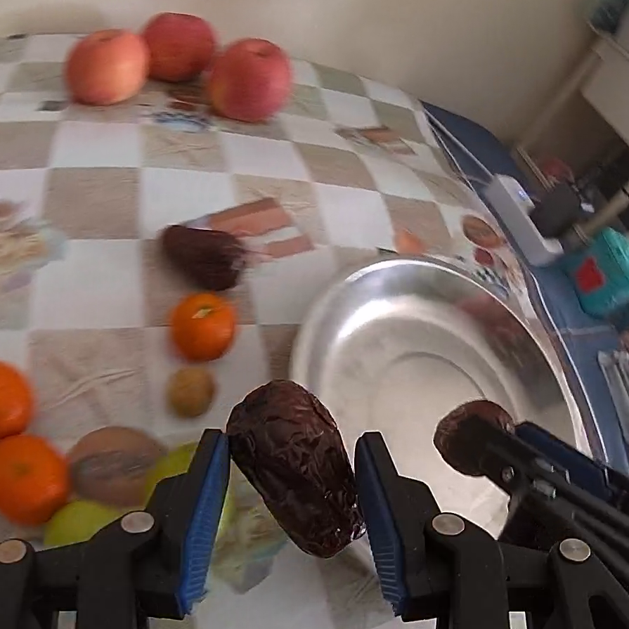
With a depth crop keeping only points farther than some threshold, which of the small brown fruit located at column 192, row 389 or the long dark wrinkled fruit located at column 285, row 443 could be kept while the other is removed?
Options: the small brown fruit | the long dark wrinkled fruit
the small brown fruit

If two balls were rolled at equal speed straight from the camera, one to the long dark wrinkled fruit located at column 285, row 443 and one to the small brown fruit located at column 192, row 389, which object would be hit later, the small brown fruit located at column 192, row 389 or the long dark wrinkled fruit located at column 285, row 443?
Options: the long dark wrinkled fruit | the small brown fruit
the small brown fruit

